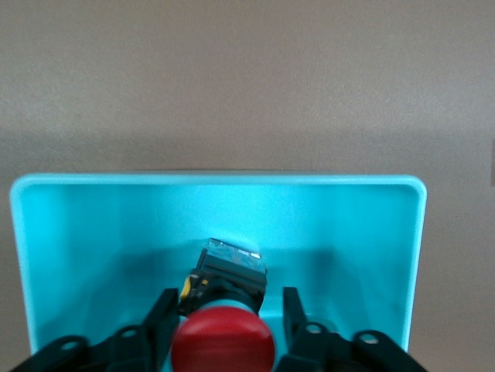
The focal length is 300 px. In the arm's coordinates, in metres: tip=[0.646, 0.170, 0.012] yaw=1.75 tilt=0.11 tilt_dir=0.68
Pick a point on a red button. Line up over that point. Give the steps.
Red button: at (223, 341)
Going straight down, the gripper lands at: (231, 285)
Gap right in the picture ≈ -0.001 m
Gap up in the picture ≈ 0.023 m, ignoring height (the point only appears below the landing spot because of the viewpoint)
Picture right, in the arm's axes = (cos(yaw), sin(yaw)) = (cos(1.75), sin(1.75)) = (-0.178, 0.984)
Picture up, in the arm's axes = (-sin(yaw), cos(yaw)) = (-0.984, -0.178)
Move = gap right × picture right + gap up × picture up = -0.001 × (-0.178, 0.984) + 0.023 × (-0.984, -0.178) = (-0.022, -0.005) m
New position = tip + move = (0.646, 0.170) + (-0.022, -0.005) = (0.624, 0.165) m
Distance to move = √((-0.022)² + (-0.005)²) = 0.023 m
Already lined up (within 0.02 m)? 0.023 ≥ 0.02, so no
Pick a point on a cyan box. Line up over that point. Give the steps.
Cyan box: at (93, 225)
Going straight down, the gripper lands at: (231, 285)
Gap right in the picture ≈ -0.064 m
Gap up in the picture ≈ 0.050 m
Picture right, in the arm's axes = (cos(yaw), sin(yaw)) = (cos(1.75), sin(1.75)) = (-0.178, 0.984)
Picture up, in the arm's axes = (-sin(yaw), cos(yaw)) = (-0.984, -0.178)
Move = gap right × picture right + gap up × picture up = -0.064 × (-0.178, 0.984) + 0.050 × (-0.984, -0.178) = (-0.038, -0.072) m
New position = tip + move = (0.646, 0.170) + (-0.038, -0.072) = (0.608, 0.098) m
Distance to move = √((-0.038)² + (-0.072)²) = 0.081 m
Already lined up (within 0.02 m)? 0.081 ≥ 0.02, so no
